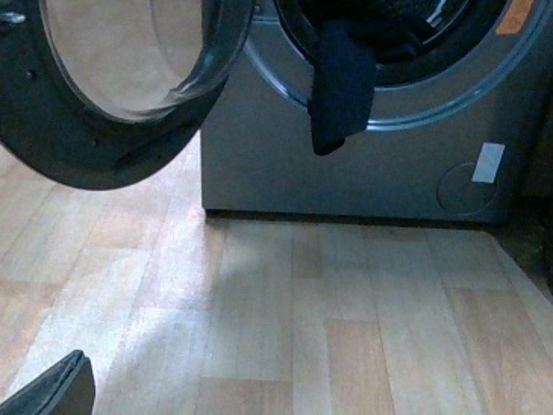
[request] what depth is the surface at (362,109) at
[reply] Maybe 38.9 in.
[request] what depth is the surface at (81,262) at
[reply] Maybe 40.4 in.
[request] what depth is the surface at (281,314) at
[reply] Maybe 37.0 in.
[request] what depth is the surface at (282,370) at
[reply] Maybe 32.7 in.
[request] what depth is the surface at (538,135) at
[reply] Maybe 41.9 in.
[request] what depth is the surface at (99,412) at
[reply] Maybe 29.2 in.
